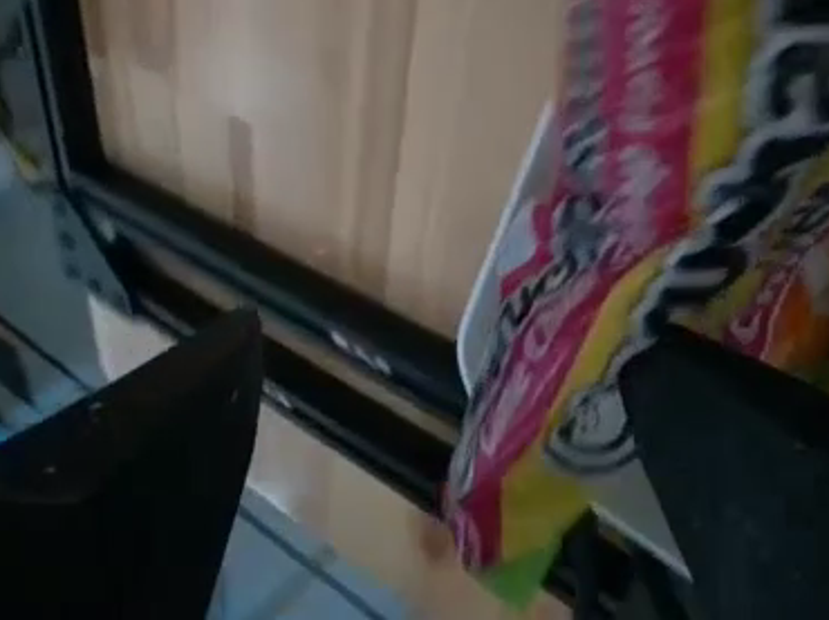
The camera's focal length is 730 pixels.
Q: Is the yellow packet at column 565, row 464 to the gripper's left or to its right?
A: Right
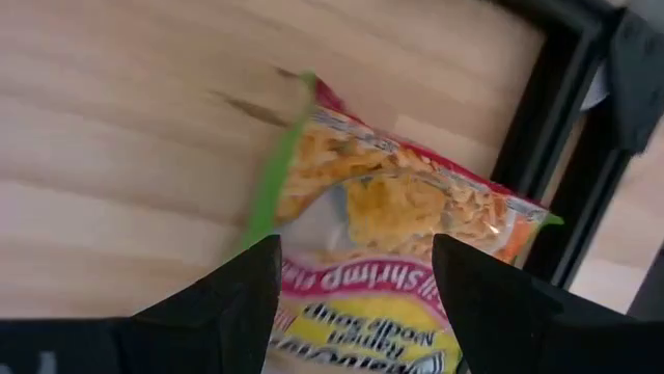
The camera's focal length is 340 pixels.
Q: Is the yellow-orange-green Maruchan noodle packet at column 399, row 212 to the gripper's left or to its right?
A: Right
